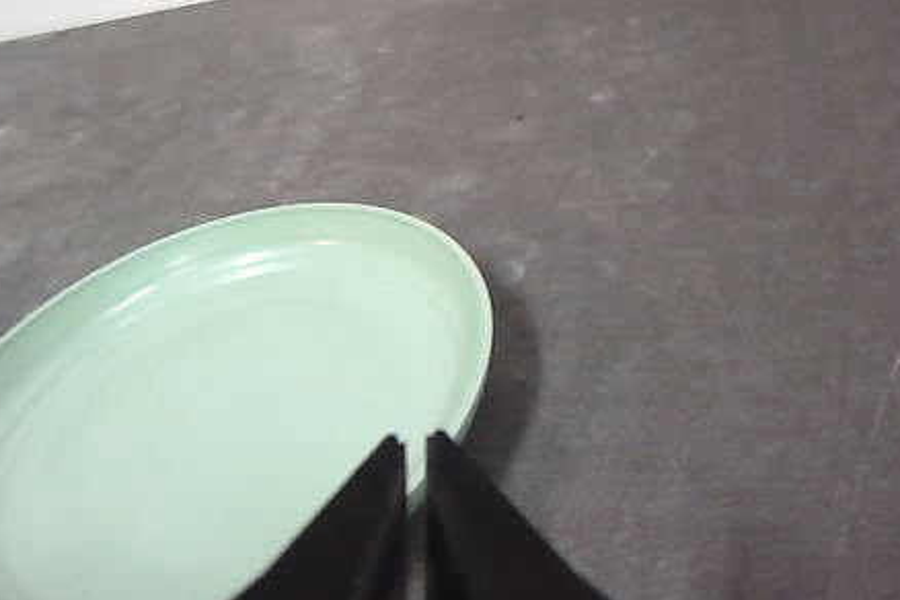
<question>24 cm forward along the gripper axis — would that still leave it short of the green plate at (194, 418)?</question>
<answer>nope</answer>
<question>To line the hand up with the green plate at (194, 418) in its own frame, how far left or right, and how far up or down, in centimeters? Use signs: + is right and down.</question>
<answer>-7.8, 10.6</answer>
